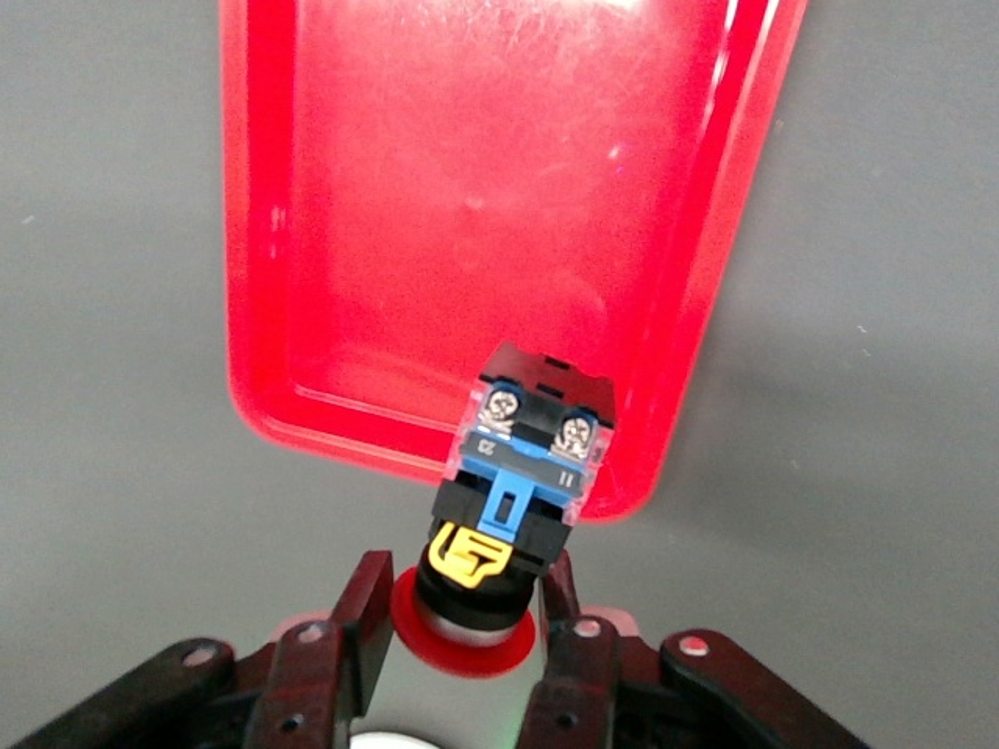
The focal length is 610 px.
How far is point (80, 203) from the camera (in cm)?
37.7
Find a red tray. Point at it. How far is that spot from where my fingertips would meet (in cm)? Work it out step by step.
Where the fingertips would meet: at (466, 609), depth ≈ 16.4 cm
Red tray: at (462, 178), depth ≈ 32.7 cm
Forward = object depth - fingertip depth = 32.7 - 16.4 = 16.3 cm
Right of the fingertips ≈ -1.2 cm
Down from the fingertips ≈ -17.2 cm
Distance = √(forward² + right² + down²) = √(16.3² + (-1.2)² + (-17.2)²) = 23.7 cm
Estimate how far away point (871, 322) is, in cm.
31.4
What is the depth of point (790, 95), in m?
0.284
